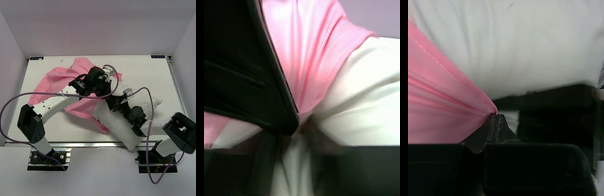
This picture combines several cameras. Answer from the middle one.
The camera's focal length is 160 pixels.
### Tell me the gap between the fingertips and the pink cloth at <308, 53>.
0.06 m

